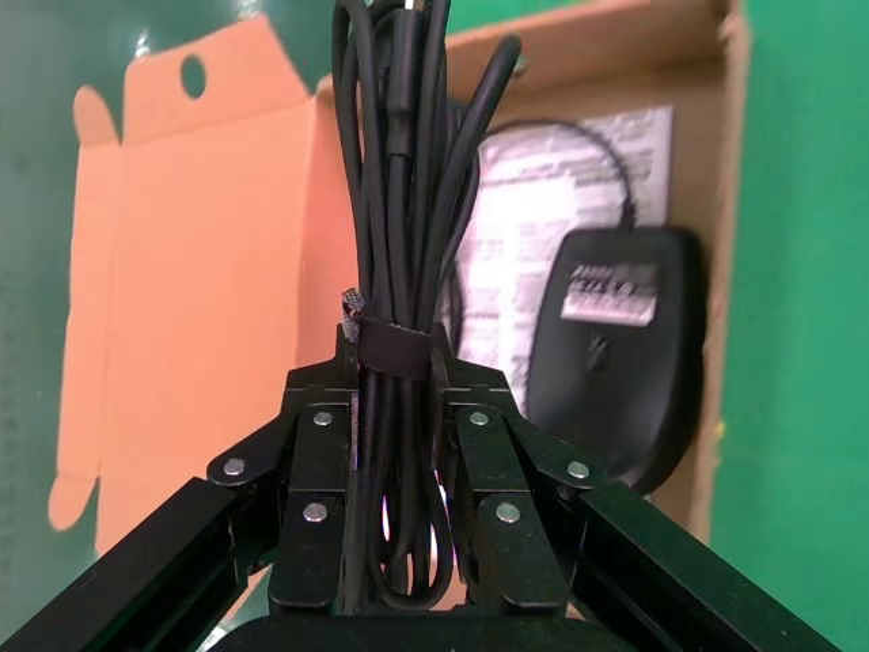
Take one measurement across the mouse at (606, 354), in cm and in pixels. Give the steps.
Physical span ≈ 6.2 cm
Opposite edges: (533, 348), (702, 363)
Apparent span = √((702 − 533)² + (363 − 348)²) = 170 px
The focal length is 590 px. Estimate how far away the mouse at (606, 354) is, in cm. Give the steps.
Distance from the camera = focal length × physical span ÷ apparent span = 590 × 6.2 ÷ 170 = 21.5 cm
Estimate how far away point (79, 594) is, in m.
0.080
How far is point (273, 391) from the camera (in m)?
0.352
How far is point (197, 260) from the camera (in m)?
0.393
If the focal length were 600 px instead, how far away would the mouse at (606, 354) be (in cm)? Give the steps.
Distance from the camera = focal length × physical span ÷ apparent span = 600 × 6.2 ÷ 170 = 21.9 cm
